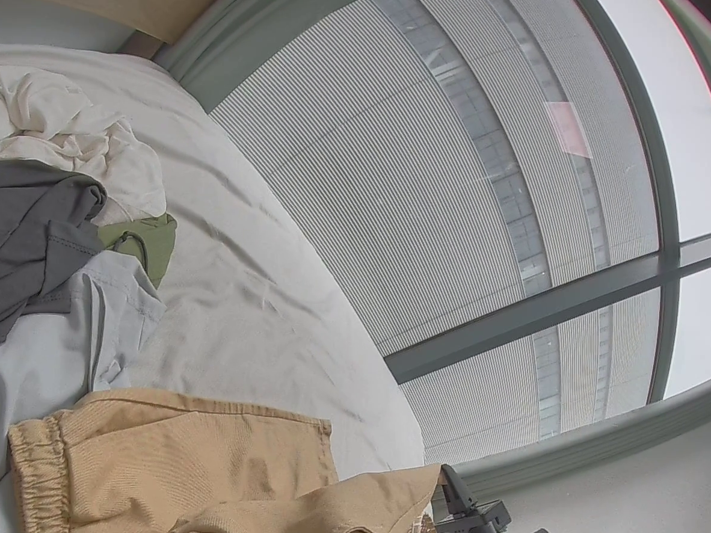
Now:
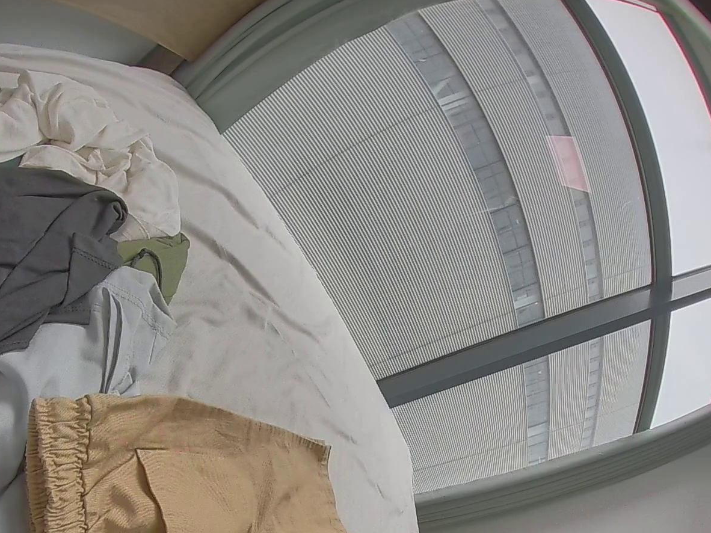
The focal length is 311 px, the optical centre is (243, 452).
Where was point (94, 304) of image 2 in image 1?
[75, 292]
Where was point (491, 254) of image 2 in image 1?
[495, 223]
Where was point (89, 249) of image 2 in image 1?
[67, 235]
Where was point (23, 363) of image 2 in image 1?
[0, 357]
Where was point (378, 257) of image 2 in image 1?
[378, 230]
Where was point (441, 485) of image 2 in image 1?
[454, 462]
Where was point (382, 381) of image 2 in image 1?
[389, 358]
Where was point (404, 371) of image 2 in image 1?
[411, 346]
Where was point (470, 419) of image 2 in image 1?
[480, 393]
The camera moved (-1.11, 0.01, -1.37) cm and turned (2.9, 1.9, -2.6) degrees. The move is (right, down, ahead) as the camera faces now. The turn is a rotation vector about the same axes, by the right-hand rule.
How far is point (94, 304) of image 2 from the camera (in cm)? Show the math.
Same point in image 1: (75, 292)
Lens distortion: too large to triangulate
Depth by eye ≈ 21.8 cm
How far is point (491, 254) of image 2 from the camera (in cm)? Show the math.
Same point in image 1: (495, 223)
Lens distortion: too large to triangulate
Depth by eye ≈ 89.4 cm
